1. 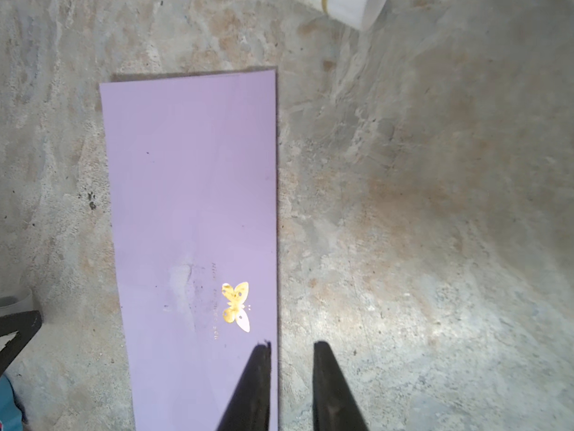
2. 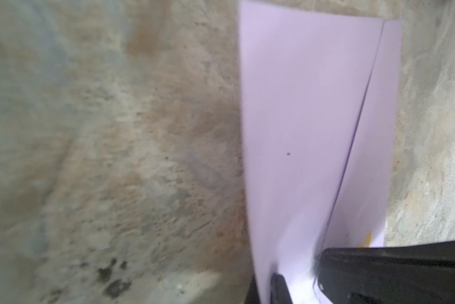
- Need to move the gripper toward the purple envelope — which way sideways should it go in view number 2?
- right
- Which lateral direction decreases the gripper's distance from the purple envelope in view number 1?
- left
